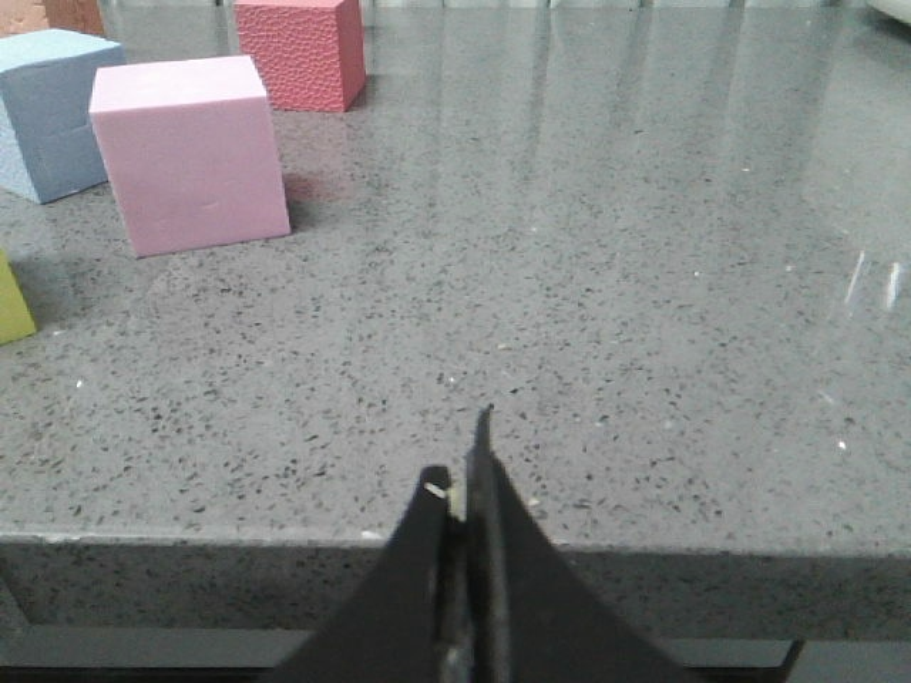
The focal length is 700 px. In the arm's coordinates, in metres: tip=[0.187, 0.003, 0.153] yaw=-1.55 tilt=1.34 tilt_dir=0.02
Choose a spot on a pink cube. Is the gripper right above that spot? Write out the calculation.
Pink cube: pixel (192, 151)
Spot straight below the gripper: (477, 679)
Gap right in the picture ≈ -0.101 m
Gap up in the picture ≈ 0.181 m
Picture right, in the arm's axes = (cos(yaw), sin(yaw)) = (cos(-1.55), sin(-1.55)) = (0.021, -1.000)
Picture up, in the arm's axes = (-sin(yaw), cos(yaw)) = (1.000, 0.021)
Move = gap right × picture right + gap up × picture up = -0.101 × (0.021, -1.000) + 0.181 × (1.000, 0.021) = (0.179, 0.105) m
Goal = tip + move = (0.187, 0.003) + (0.179, 0.105) = (0.366, 0.108) m
Length of the move = √(0.179² + 0.105²) = 0.208 m
Lined up (within 0.02 m)? 0.208 ≥ 0.02, so no
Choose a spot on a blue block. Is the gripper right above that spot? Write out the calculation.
Blue block: pixel (51, 114)
Spot straight below the gripper: (477, 679)
Gap right in the picture ≈ -0.182 m
Gap up in the picture ≈ 0.238 m
Picture right, in the arm's axes = (cos(yaw), sin(yaw)) = (cos(-1.55), sin(-1.55)) = (0.021, -1.000)
Picture up, in the arm's axes = (-sin(yaw), cos(yaw)) = (1.000, 0.021)
Move = gap right × picture right + gap up × picture up = -0.182 × (0.021, -1.000) + 0.238 × (1.000, 0.021) = (0.234, 0.187) m
Goal = tip + move = (0.187, 0.003) + (0.234, 0.187) = (0.421, 0.190) m
Length of the move = √(0.234² + 0.187²) = 0.300 m
Lined up (within 0.02 m)? 0.300 ≥ 0.02, so no
